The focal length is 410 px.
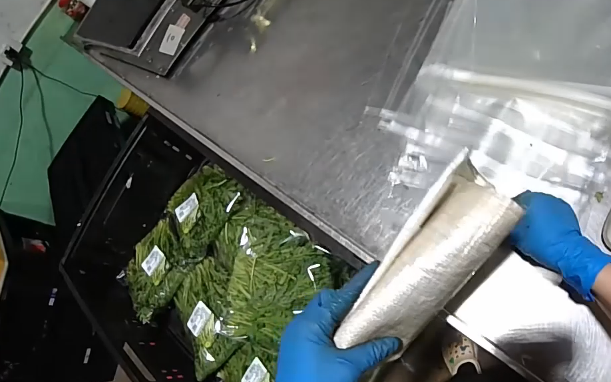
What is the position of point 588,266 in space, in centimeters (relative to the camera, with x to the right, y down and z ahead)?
(26.2, 6.0, 31.0)

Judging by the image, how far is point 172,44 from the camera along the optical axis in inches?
31.32

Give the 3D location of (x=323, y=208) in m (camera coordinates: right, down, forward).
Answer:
(0.024, 0.024, 0.556)

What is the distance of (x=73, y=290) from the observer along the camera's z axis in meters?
0.744

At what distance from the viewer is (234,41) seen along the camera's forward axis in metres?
0.773

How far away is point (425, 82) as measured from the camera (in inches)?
21.24

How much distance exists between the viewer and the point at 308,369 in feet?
0.983

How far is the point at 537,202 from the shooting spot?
1.252ft

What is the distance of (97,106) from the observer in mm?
1486

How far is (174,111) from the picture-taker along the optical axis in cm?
78.1

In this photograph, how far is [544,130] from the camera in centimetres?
45.3

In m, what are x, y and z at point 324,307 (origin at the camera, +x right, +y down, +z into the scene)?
(0.014, 0.093, 0.321)
